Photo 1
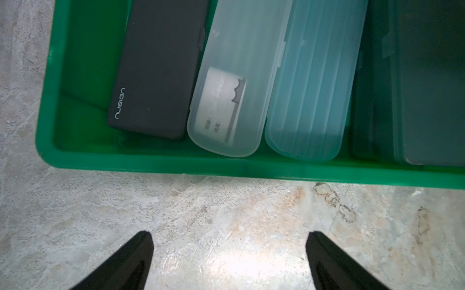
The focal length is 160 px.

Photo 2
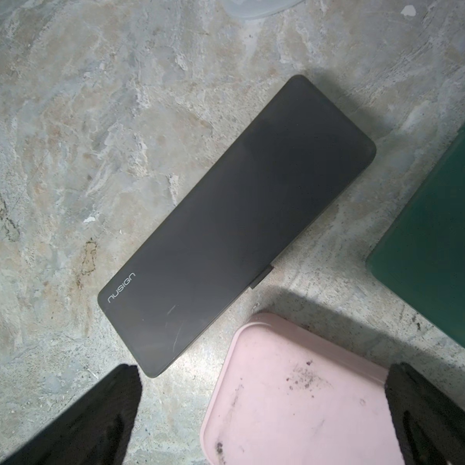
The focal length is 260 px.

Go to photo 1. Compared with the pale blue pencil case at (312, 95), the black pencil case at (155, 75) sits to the left in the photo.
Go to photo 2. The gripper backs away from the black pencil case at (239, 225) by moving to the right.
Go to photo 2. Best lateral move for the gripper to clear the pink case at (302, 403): left.
